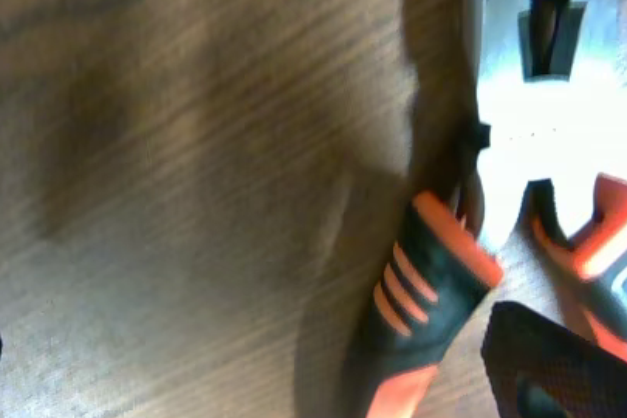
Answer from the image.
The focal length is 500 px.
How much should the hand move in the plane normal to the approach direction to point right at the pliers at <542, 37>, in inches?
right by 2.0 in / up by 2.1 in

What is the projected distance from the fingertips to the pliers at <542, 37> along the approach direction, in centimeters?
1.0 cm

